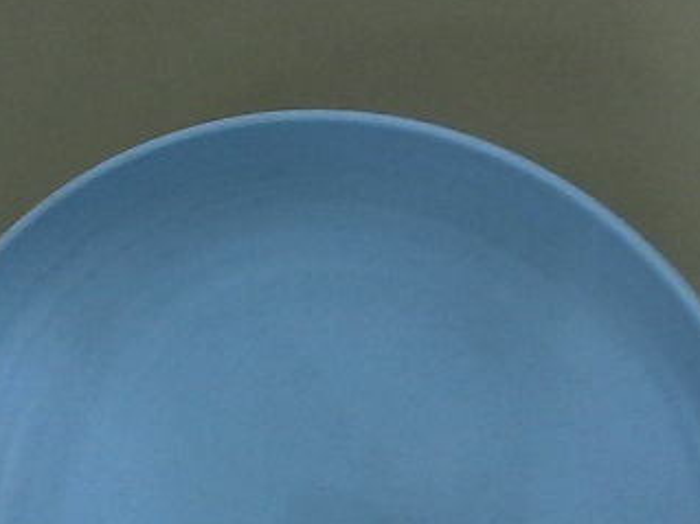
(1) How far away does the surface at (560,369) sit from the point where this was shot? Answer in mm. Digits only.
Solution: 226
(2) From this vantage point, how far off is the surface at (178,454)? Answer in mm. Digits only.
Solution: 245
(3) How far is the surface at (178,454) located from the surface at (284,413)? Answer in mm. Digits only.
Solution: 28
(4) Give me the depth of the surface at (635,268). Answer in mm. Digits only.
Solution: 212
(5) How far do you reckon the surface at (635,268) is from the surface at (295,356)? Answer in mm. Digits only.
Solution: 80
(6) What is the depth value of the surface at (617,297)? Answer in mm. Digits only.
Solution: 217
